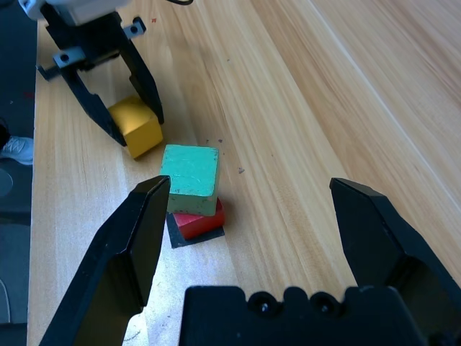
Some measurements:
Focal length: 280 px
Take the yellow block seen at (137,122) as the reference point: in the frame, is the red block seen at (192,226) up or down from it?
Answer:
Down
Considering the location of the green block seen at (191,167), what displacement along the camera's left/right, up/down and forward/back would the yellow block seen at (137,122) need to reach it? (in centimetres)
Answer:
Right: 6.2 cm, down: 4.6 cm, back: 6.5 cm
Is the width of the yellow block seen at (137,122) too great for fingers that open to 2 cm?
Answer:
Yep
